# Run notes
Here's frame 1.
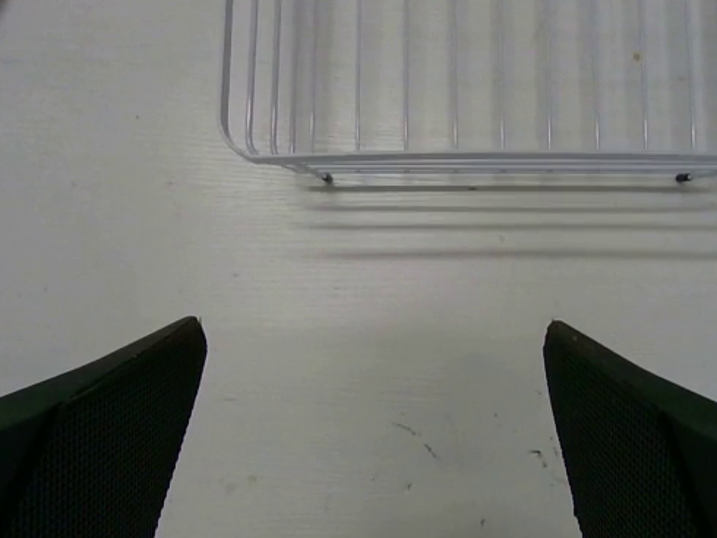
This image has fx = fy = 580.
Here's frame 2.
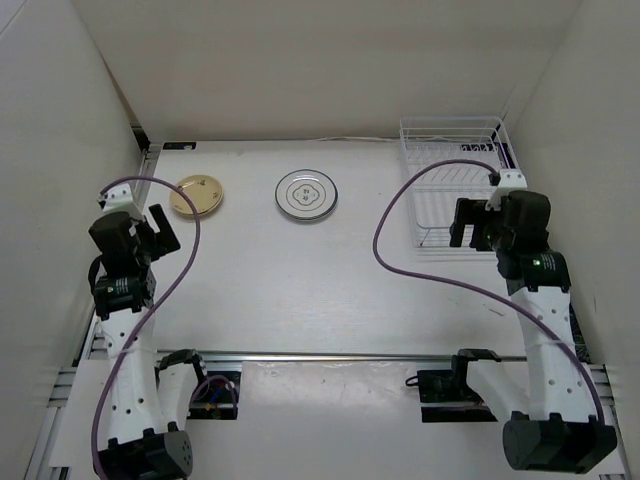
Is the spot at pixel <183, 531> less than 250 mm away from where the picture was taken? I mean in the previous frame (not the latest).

No

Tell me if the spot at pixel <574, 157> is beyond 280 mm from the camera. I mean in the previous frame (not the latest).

Yes

